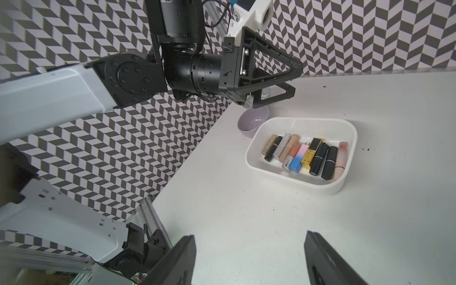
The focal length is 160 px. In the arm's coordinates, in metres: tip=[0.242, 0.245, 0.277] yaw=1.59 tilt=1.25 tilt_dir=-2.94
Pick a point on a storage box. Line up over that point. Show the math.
Storage box: at (303, 119)
Spot straight below the gripper: (314, 283)
Gap right in the picture ≈ 0.071 m, ignoring height (the point only appears left of the landing spot because of the viewpoint)
Gap up in the picture ≈ 0.295 m
Picture right, in the arm's axes = (cos(yaw), sin(yaw)) = (cos(1.59), sin(1.59)) = (-0.019, 1.000)
Picture up, in the arm's axes = (-sin(yaw), cos(yaw)) = (-1.000, -0.019)
Move = gap right · picture right + gap up · picture up = 0.071 · (-0.019, 1.000) + 0.295 · (-1.000, -0.019) = (-0.296, 0.065) m
New position = tip + move = (0.242, 0.245) + (-0.296, 0.065) = (-0.054, 0.310) m
Distance to move = √((-0.296)² + 0.065²) = 0.303 m
Lined up before the move (within 0.02 m)? 0.303 ≥ 0.02, so no
